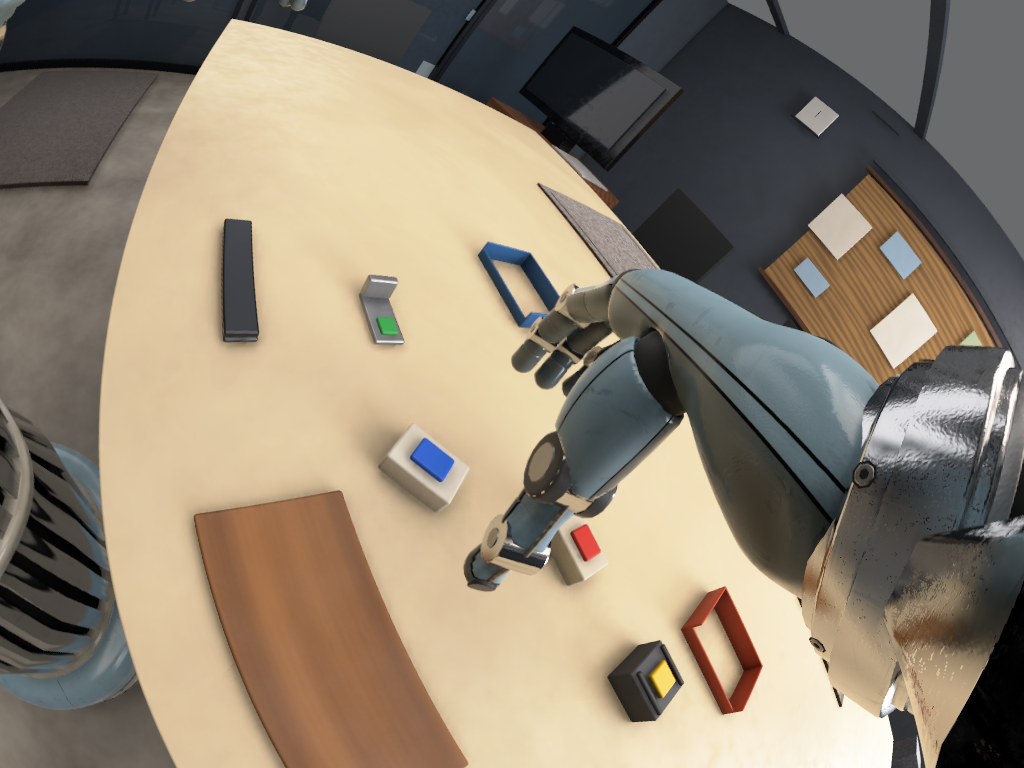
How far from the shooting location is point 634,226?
3.621 meters

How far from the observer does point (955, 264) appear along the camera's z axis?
1.615m

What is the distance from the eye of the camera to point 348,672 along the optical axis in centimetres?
15.8

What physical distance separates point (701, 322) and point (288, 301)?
0.961 ft

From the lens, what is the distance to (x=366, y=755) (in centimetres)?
13.2

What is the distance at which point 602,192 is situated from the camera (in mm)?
2160

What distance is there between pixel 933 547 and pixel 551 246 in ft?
2.290

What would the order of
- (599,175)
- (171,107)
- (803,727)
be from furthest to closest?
(599,175) > (171,107) > (803,727)

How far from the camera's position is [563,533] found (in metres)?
0.285

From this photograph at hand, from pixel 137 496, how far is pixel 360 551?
0.131 m

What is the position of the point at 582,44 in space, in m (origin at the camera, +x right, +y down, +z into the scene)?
(0.445, -2.143, 1.918)

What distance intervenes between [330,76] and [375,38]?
123.4 centimetres

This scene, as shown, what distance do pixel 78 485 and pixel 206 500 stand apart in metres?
0.521

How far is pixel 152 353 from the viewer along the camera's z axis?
185mm

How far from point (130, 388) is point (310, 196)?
284 millimetres

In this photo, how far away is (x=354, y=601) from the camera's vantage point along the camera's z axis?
18.4 cm

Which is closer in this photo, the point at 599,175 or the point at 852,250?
the point at 852,250

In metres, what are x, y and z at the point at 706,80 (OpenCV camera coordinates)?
(1.879, -2.933, 2.850)

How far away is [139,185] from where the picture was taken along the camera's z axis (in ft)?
3.165

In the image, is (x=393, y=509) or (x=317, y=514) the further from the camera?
(x=393, y=509)

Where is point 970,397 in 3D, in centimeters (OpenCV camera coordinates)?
(5.8, 0.2, 2.7)

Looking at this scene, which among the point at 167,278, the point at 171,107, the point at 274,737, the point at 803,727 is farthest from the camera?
the point at 171,107

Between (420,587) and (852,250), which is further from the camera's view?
(852,250)
